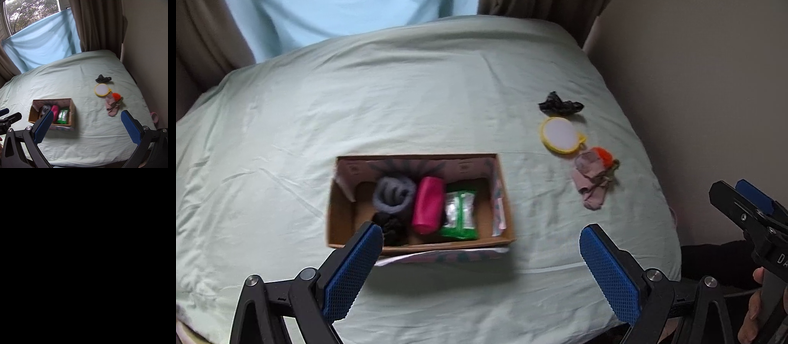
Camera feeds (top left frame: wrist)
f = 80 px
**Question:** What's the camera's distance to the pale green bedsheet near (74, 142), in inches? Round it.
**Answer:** The depth is 14 inches.

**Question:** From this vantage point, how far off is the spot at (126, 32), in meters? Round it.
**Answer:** Looks like 0.62 meters.

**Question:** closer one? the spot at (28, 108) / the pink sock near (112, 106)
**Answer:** The pink sock near (112, 106), I think.

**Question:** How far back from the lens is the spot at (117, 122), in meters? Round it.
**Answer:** It's about 0.38 meters away.

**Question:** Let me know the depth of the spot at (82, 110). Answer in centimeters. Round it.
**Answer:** Its depth is about 47 centimeters.

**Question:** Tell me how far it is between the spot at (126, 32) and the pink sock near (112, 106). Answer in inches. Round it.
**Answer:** I'd say 30 inches.

